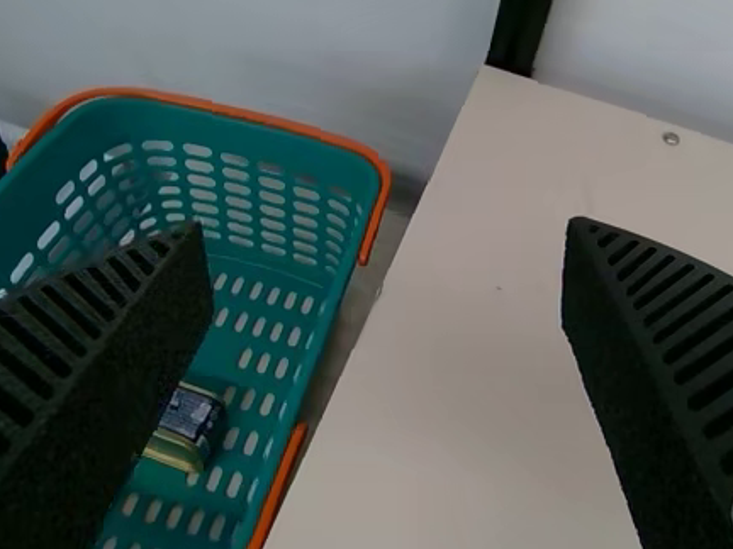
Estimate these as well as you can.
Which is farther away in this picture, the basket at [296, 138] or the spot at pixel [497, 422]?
the basket at [296, 138]
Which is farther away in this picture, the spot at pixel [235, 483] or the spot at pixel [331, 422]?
the spot at pixel [235, 483]
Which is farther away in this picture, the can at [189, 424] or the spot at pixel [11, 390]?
the can at [189, 424]
